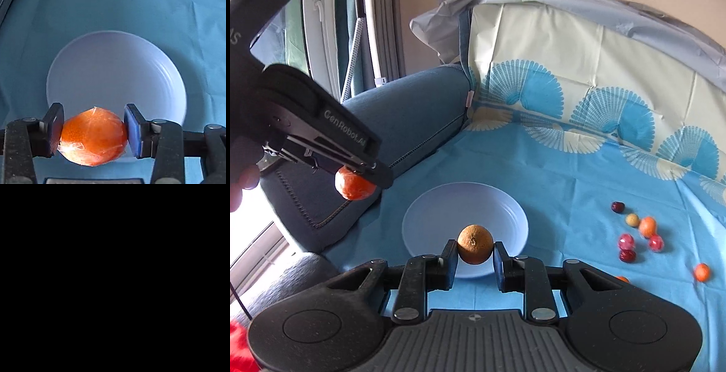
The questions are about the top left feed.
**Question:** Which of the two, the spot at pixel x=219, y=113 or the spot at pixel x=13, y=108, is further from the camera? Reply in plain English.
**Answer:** Probably the spot at pixel x=219, y=113.

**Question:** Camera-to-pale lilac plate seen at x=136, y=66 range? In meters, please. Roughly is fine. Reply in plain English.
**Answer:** 0.39 m.

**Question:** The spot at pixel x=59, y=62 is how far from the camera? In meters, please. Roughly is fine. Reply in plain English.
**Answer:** Depth: 0.34 m.

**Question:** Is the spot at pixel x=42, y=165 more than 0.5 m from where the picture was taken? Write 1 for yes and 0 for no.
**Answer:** 0

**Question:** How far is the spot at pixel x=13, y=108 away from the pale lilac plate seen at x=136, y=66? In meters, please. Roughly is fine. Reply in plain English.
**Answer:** approx 0.19 m

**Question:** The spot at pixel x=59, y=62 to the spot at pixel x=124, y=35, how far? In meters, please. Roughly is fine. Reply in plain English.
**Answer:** Around 0.11 m, point to point.

